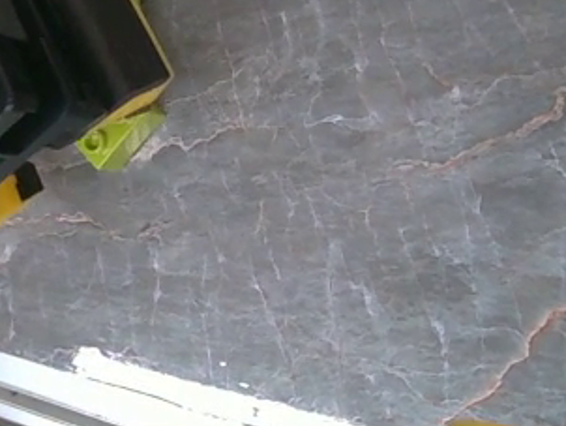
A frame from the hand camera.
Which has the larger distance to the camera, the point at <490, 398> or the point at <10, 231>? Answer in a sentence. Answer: Of the pair the point at <490, 398> and the point at <10, 231>, the one farther out is the point at <10, 231>.
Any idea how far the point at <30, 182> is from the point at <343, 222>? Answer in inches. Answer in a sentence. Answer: Taking depth into account, the point at <30, 182> and the point at <343, 222> are 4.9in apart.
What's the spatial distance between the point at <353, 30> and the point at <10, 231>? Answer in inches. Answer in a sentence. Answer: distance from the point at <353, 30> to the point at <10, 231> is roughly 6.9in
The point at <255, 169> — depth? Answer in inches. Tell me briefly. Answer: The scene depth at the point at <255, 169> is 11.4in.
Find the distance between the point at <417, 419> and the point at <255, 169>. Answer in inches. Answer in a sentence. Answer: The distance separating the point at <417, 419> and the point at <255, 169> is roughly 4.3in.
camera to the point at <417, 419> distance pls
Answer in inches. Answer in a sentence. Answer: From where the picture was taken, the point at <417, 419> is about 10.8in away.
